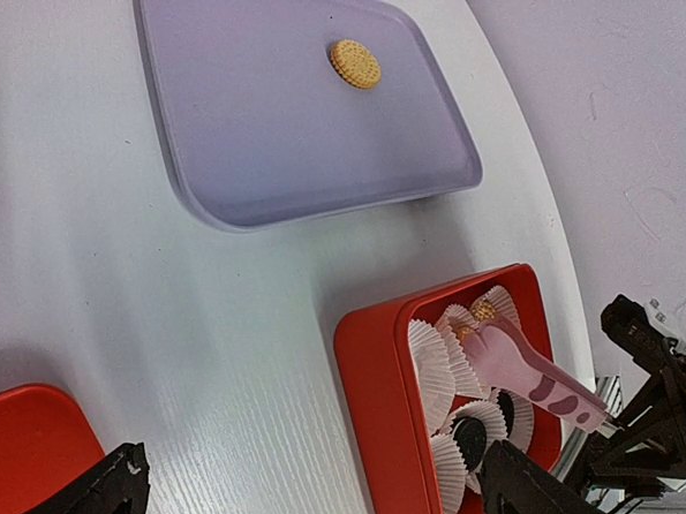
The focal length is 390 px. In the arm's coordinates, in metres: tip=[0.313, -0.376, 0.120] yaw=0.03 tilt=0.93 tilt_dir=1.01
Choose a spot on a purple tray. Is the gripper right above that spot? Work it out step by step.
Purple tray: pixel (273, 141)
Where the gripper would land: (183, 426)
Gap right in the picture ≈ 0.041 m
Gap up in the picture ≈ 0.173 m
Picture right, in the arm's axes = (cos(yaw), sin(yaw)) = (cos(0.03), sin(0.03)) = (1.000, 0.030)
Picture up, in the arm's axes = (-sin(yaw), cos(yaw)) = (-0.030, 1.000)
Move = gap right · picture right + gap up · picture up = 0.041 · (1.000, 0.030) + 0.173 · (-0.030, 1.000) = (0.036, 0.174) m
Target = tip + move = (0.313, -0.376) + (0.036, 0.174) = (0.349, -0.202) m
Distance to move = √(0.036² + 0.174²) = 0.178 m
Lined up (within 0.02 m)? 0.178 ≥ 0.02, so no
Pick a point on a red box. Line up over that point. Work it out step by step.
Red box: pixel (370, 340)
Where the gripper would land: (183, 426)
Gap right in the picture ≈ 0.091 m
Gap up in the picture ≈ 0.047 m
Picture right, in the arm's axes = (cos(yaw), sin(yaw)) = (cos(0.03), sin(0.03)) = (1.000, 0.030)
Picture up, in the arm's axes = (-sin(yaw), cos(yaw)) = (-0.030, 1.000)
Move = gap right · picture right + gap up · picture up = 0.091 · (1.000, 0.030) + 0.047 · (-0.030, 1.000) = (0.090, 0.050) m
Target = tip + move = (0.313, -0.376) + (0.090, 0.050) = (0.403, -0.326) m
Distance to move = √(0.090² + 0.050²) = 0.103 m
Already lined up (within 0.02 m)? 0.103 ≥ 0.02, so no
